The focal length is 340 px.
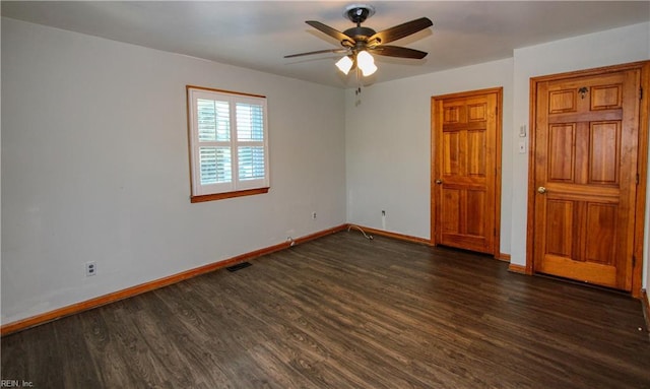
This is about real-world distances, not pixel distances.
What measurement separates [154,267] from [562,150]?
14.5ft

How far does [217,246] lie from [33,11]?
8.98 ft

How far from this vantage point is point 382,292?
3.45 m

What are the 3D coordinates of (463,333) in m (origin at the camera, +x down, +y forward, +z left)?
(1.08, 2.65, -1.08)

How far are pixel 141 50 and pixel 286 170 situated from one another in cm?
229

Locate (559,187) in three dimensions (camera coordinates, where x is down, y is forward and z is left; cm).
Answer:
(-7, 357, -245)

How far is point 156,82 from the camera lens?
3539mm

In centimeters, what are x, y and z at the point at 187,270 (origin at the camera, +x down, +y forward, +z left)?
(87, 390, 157)

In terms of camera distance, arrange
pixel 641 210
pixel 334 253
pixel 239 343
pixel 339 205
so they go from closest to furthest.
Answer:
pixel 239 343 → pixel 641 210 → pixel 334 253 → pixel 339 205

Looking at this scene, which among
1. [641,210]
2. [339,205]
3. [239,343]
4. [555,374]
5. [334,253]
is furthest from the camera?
[339,205]

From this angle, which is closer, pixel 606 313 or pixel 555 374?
pixel 555 374

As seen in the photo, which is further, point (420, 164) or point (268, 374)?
point (420, 164)

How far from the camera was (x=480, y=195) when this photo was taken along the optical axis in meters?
4.48

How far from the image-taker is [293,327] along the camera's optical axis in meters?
2.80

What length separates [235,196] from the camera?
4316 mm

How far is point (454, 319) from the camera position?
2869 millimetres

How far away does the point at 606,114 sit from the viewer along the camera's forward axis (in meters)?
3.25

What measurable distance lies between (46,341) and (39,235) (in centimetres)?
88

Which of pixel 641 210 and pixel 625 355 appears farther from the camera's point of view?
pixel 641 210

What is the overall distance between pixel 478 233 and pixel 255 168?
309cm

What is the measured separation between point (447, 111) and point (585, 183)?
6.14ft

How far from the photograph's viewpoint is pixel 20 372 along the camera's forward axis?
2281mm

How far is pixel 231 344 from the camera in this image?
101 inches
